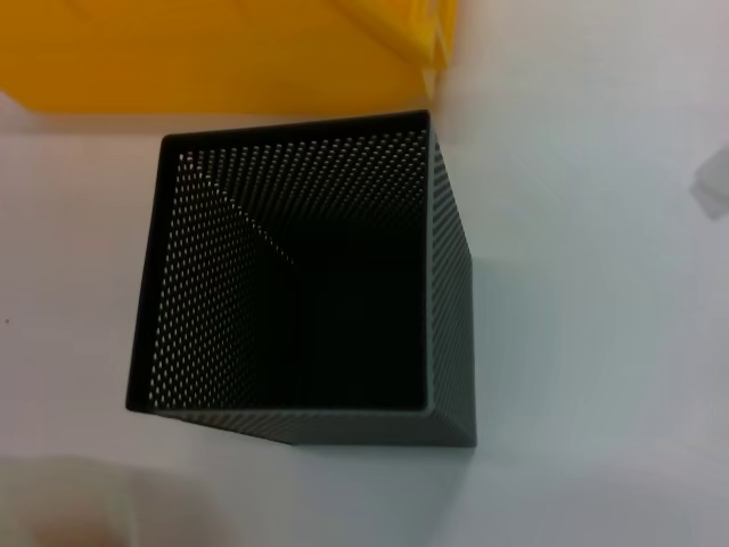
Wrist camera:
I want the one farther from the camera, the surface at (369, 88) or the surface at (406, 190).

The surface at (369, 88) is the more distant one.

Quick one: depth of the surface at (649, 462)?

0.233 m from the camera.

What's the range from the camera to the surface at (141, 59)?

The depth is 0.277 m.

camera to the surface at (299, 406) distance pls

Somewhere near 0.269 m.

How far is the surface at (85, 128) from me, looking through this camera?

Roughly 0.345 m from the viewpoint.

